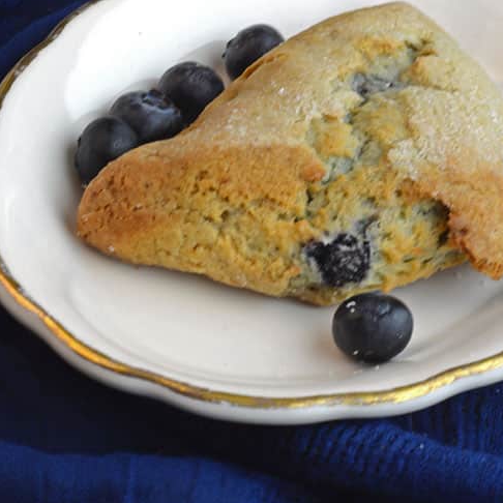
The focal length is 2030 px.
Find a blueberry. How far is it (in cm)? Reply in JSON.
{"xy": [373, 327], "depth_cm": 40.8}
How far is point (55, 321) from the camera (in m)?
0.401
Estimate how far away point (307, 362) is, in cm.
41.2
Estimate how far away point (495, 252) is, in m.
0.422
